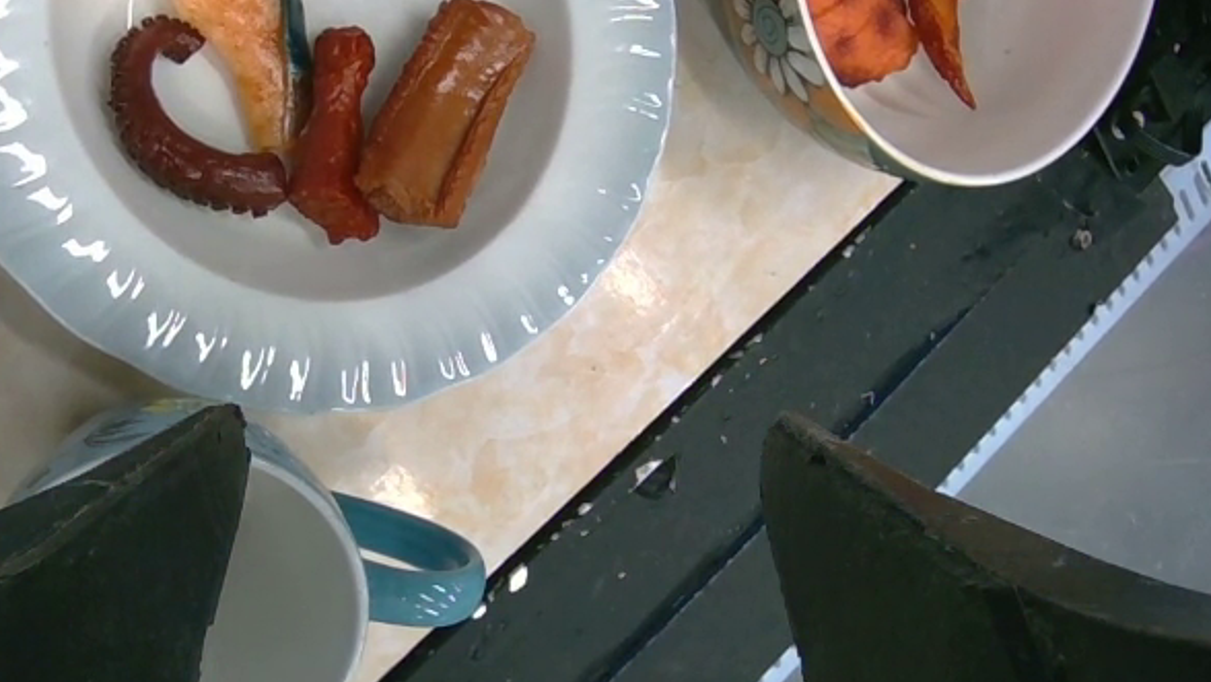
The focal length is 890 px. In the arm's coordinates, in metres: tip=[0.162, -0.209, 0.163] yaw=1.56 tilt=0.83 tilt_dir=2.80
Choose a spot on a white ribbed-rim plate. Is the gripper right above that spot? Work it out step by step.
White ribbed-rim plate: at (277, 322)
Going straight down, the gripper lands at: (361, 350)
Gap right in the picture ~ -0.024 m
Gap up in the picture ~ 0.009 m
Picture right, in the arm's axes = (cos(yaw), sin(yaw)) = (cos(1.56), sin(1.56)) = (0.011, 1.000)
Picture up, in the arm's axes = (-sin(yaw), cos(yaw)) = (-1.000, 0.011)
Move = gap right * picture right + gap up * picture up = -0.024 * (0.011, 1.000) + 0.009 * (-1.000, 0.011) = (-0.009, -0.024) m
Goal = tip + move = (0.162, -0.209) + (-0.009, -0.024) = (0.153, -0.233) m
Length of the move = sqrt((-0.009)**2 + (-0.024)**2) = 0.026 m
Lined up (within 0.02 m)? 0.026 >= 0.02, so no
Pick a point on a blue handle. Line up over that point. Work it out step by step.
Blue handle: at (427, 594)
Going straight down, the gripper lands at: (361, 350)
Gap right in the picture ~ 0.006 m
Gap up in the picture ~ -0.055 m
Picture right, in the arm's axes = (cos(yaw), sin(yaw)) = (cos(1.56), sin(1.56)) = (0.011, 1.000)
Picture up, in the arm's axes = (-sin(yaw), cos(yaw)) = (-1.000, 0.011)
Move = gap right * picture right + gap up * picture up = 0.006 * (0.011, 1.000) + (-0.055) * (-1.000, 0.011) = (0.055, 0.005) m
Goal = tip + move = (0.162, -0.209) + (0.055, 0.005) = (0.217, -0.204) m
Length of the move = sqrt(0.055**2 + 0.005**2) = 0.055 m
Already lined up (within 0.02 m)? 0.055 >= 0.02, so no
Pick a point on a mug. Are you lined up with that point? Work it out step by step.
Mug: at (301, 598)
Going straight down, the gripper lands at: (361, 350)
Gap right in the picture ~ -0.025 m
Gap up in the picture ~ -0.049 m
Picture right, in the arm's axes = (cos(yaw), sin(yaw)) = (cos(1.56), sin(1.56)) = (0.011, 1.000)
Picture up, in the arm's axes = (-sin(yaw), cos(yaw)) = (-1.000, 0.011)
Move = gap right * picture right + gap up * picture up = -0.025 * (0.011, 1.000) + (-0.049) * (-1.000, 0.011) = (0.049, -0.026) m
Goal = tip + move = (0.162, -0.209) + (0.049, -0.026) = (0.211, -0.235) m
Length of the move = sqrt(0.049**2 + (-0.026)**2) = 0.055 m
Lined up (within 0.02 m)? 0.055 >= 0.02, so no
